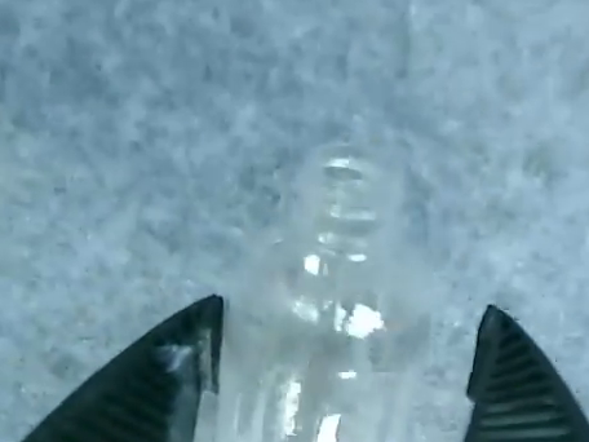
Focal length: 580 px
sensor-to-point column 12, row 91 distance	12.1 cm
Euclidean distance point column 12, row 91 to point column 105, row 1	2.9 cm
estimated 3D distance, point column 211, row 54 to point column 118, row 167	3.4 cm
